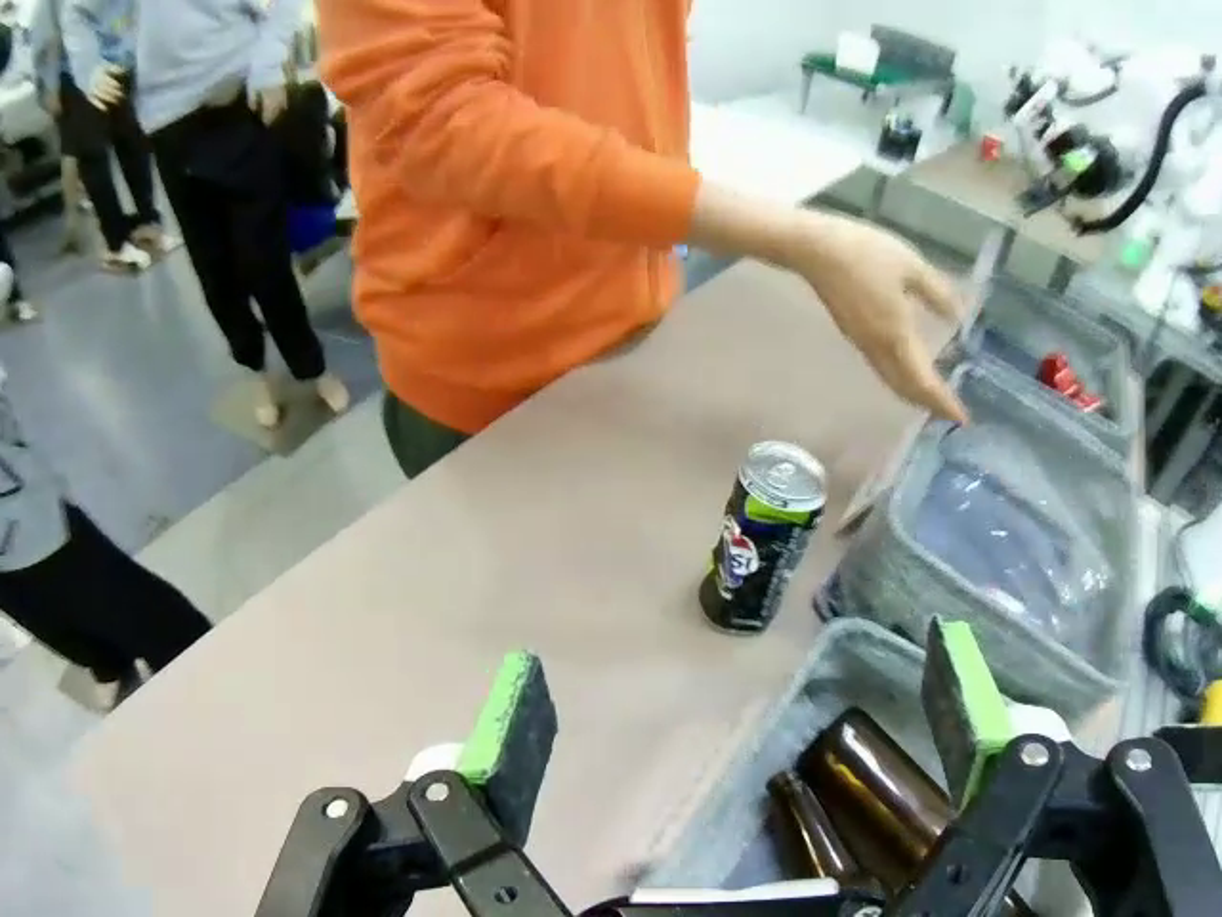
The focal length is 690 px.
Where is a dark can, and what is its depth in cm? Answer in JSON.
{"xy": [764, 541], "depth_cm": 42.3}
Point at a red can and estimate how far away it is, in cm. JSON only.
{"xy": [1060, 375], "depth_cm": 70.9}
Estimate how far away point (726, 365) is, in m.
0.71
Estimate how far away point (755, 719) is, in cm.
43.0
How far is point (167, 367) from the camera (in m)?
1.98
